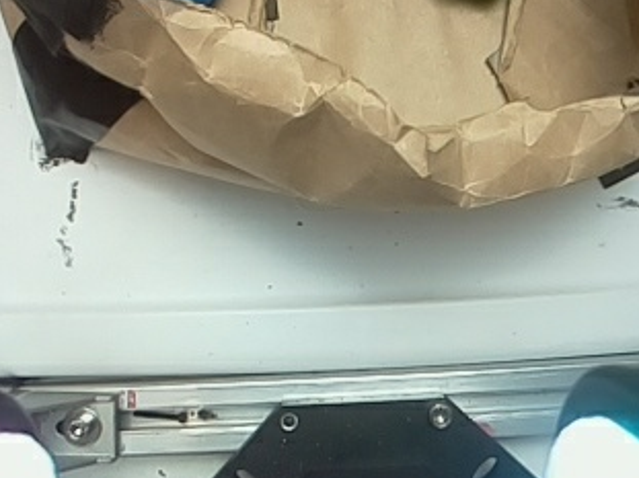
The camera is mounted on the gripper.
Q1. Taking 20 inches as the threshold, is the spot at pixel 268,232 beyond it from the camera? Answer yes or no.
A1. no

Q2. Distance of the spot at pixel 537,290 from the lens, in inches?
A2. 11.4

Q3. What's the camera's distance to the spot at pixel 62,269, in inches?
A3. 11.1

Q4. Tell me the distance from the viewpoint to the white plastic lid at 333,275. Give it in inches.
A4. 11.2

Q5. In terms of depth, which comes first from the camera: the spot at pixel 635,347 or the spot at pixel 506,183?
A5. spot at pixel 506,183

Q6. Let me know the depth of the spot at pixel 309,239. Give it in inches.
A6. 11.2

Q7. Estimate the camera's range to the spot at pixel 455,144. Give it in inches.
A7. 7.3

